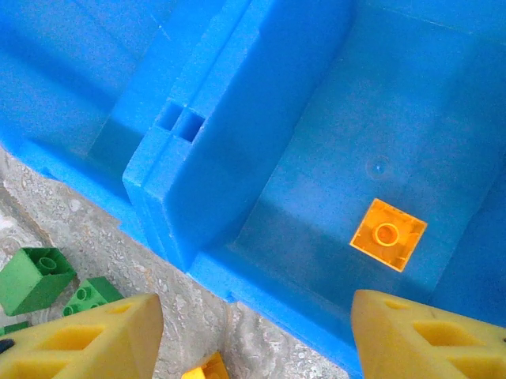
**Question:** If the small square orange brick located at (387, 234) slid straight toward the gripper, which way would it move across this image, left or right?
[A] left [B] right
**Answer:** A

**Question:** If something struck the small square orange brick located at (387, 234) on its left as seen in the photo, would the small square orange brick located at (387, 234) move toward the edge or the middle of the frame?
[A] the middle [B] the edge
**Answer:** B

